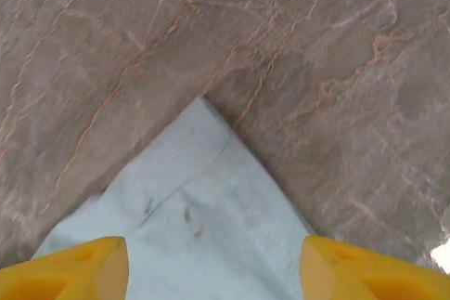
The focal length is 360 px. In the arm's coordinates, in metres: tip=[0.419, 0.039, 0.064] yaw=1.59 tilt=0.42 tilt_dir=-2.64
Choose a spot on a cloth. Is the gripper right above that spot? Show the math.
Cloth: pixel (213, 233)
Going straight down, the gripper lands at: (238, 199)
Offset right in the image ≈ -0.010 m
Offset up in the image ≈ -0.014 m
Image right, in the arm's axes = (cos(yaw), sin(yaw)) = (cos(1.59), sin(1.59)) = (-0.019, 1.000)
Image up, in the arm's axes = (-sin(yaw), cos(yaw)) = (-1.000, -0.019)
Move = offset right × image right + offset up × image up = -0.010 × (-0.019, 1.000) + (-0.014) × (-1.000, -0.019) = (0.014, -0.010) m
Target = tip + move = (0.419, 0.039) + (0.014, -0.010) = (0.433, 0.029) m
Length of the move = √(0.014² + (-0.010)²) = 0.017 m
Lined up (within 0.02 m)? 0.017 < 0.02, so yes
